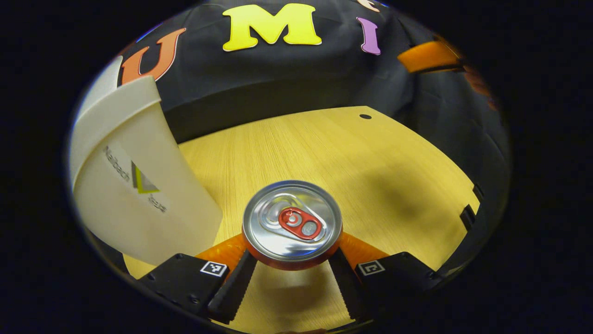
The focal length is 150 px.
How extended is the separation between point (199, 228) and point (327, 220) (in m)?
0.179

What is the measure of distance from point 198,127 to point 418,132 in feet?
3.771

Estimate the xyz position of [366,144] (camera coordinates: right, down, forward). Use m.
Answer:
(0.198, -0.078, 0.373)

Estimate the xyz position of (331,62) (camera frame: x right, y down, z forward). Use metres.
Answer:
(0.138, -0.474, 0.423)

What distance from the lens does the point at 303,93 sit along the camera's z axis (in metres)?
0.498

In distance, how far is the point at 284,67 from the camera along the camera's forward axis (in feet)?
1.289

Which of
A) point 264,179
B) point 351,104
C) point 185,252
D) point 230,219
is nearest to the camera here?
point 185,252

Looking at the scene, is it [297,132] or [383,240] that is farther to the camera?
[297,132]

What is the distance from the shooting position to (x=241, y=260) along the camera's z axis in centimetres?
8.0

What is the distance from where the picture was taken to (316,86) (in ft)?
1.608

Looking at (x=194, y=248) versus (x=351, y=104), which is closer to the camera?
(x=194, y=248)

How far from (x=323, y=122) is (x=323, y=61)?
0.936ft

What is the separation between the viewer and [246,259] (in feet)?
0.278

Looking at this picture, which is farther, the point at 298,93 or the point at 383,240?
the point at 298,93

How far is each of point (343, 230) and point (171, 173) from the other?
9.75 inches

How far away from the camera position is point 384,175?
0.924 ft

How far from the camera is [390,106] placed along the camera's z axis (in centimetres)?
59.3

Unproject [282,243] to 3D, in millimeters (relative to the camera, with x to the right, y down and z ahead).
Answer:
(-9, 54, 85)

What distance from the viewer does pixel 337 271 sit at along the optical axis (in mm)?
80

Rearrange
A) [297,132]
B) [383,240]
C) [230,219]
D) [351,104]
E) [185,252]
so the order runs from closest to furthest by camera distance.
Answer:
[185,252], [383,240], [230,219], [297,132], [351,104]

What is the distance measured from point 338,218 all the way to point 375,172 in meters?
0.245

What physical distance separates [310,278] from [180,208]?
0.632 feet

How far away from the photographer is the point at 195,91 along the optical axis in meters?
0.336
